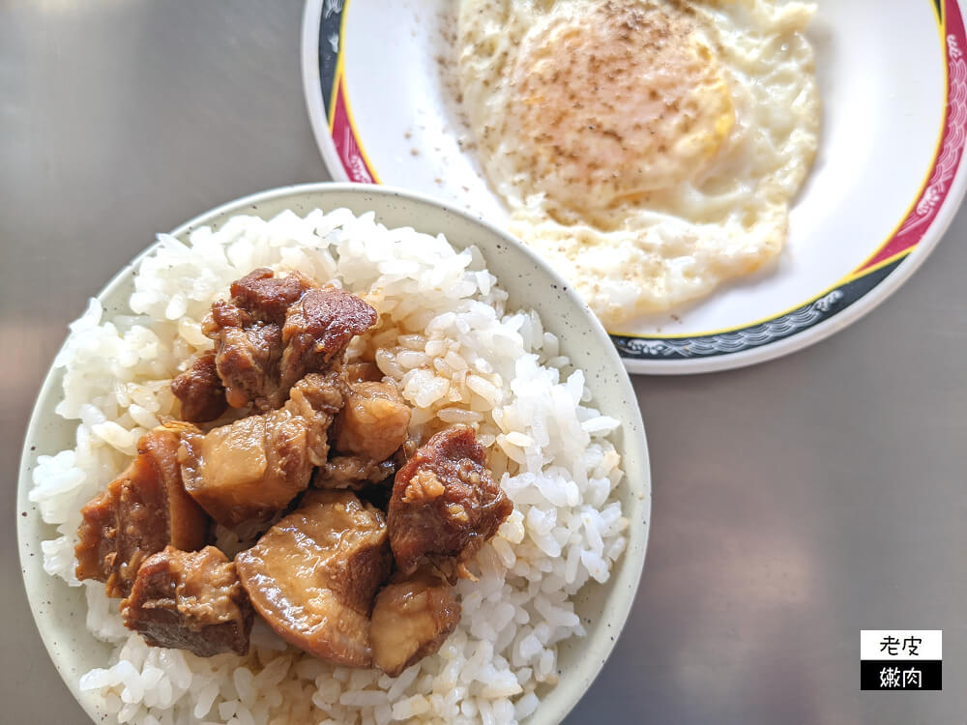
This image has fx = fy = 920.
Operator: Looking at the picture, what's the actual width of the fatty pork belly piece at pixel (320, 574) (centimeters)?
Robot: 3.0 centimetres.
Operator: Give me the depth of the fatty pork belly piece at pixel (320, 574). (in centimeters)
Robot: 16.4 centimetres.
